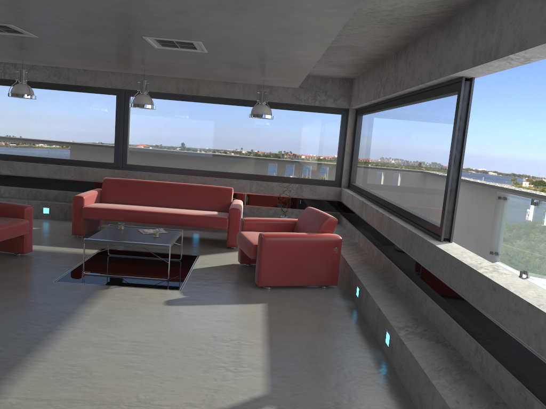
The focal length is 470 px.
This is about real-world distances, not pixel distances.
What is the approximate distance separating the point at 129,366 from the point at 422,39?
13.9ft

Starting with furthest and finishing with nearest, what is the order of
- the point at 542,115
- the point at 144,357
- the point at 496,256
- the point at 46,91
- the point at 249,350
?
the point at 542,115 → the point at 46,91 → the point at 496,256 → the point at 249,350 → the point at 144,357

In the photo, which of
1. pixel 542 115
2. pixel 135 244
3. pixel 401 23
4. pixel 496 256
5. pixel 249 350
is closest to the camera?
pixel 249 350

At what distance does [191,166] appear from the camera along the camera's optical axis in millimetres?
9025

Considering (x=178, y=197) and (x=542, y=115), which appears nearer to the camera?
(x=178, y=197)

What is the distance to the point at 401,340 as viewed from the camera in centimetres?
374

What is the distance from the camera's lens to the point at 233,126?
894 cm

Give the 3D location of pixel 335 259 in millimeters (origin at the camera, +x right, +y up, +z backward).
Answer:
(769, -678, -5805)

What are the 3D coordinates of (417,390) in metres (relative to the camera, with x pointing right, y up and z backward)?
(1.01, -1.30, -3.31)

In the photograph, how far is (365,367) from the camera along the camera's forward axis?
3845 mm

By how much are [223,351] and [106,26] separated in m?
3.01

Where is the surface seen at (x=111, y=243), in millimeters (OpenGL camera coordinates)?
(-1896, -461, -5558)

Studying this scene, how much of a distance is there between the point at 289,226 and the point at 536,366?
13.9 feet

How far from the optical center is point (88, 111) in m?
8.83

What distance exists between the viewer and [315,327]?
460 cm

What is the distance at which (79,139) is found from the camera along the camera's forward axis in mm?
8902

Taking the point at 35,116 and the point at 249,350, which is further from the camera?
the point at 35,116

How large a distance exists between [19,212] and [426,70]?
5160 mm

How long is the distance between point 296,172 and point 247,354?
18.2ft

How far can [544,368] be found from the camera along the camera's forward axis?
2549mm

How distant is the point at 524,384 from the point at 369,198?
469 cm

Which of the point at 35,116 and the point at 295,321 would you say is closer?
the point at 295,321

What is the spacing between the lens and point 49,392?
3127mm
